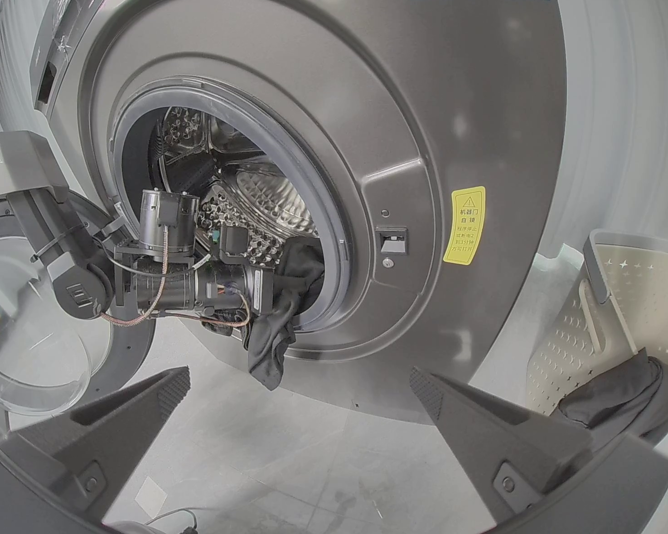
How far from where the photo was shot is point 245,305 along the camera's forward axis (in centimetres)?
24.9

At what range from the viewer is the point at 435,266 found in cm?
16.7

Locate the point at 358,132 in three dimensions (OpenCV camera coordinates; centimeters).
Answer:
(1.6, -7.7, 12.3)

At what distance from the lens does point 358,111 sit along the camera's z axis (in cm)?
11.4

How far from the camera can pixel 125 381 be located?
34.3 centimetres

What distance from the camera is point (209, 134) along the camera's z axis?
470mm

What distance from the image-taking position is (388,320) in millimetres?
232

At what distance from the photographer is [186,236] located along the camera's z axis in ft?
0.62

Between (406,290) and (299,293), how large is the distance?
0.416ft

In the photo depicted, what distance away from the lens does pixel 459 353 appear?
23.0 centimetres

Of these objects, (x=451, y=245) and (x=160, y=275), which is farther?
(x=160, y=275)

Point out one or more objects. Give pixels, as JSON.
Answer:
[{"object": "basket", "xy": [656, 292]}]

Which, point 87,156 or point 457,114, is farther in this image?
point 87,156

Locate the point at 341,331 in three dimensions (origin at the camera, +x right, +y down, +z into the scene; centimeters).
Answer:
(0.9, 7.6, 27.6)

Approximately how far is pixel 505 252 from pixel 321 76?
15.5 cm

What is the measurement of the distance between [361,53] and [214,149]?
0.54 meters

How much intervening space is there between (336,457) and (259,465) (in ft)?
0.57

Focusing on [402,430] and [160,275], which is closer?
[160,275]
